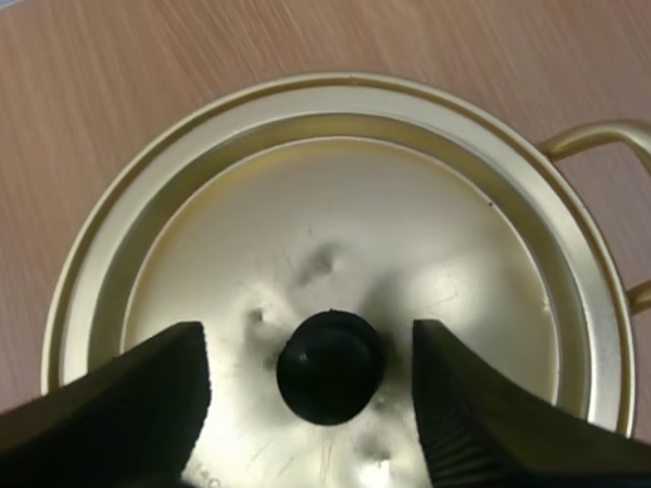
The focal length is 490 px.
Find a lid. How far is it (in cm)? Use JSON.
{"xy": [373, 198], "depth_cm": 15.1}
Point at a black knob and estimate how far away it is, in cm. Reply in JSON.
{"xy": [341, 372], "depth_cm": 12.0}
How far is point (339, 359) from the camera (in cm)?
12.0
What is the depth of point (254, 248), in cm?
15.2
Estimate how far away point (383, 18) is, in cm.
22.8
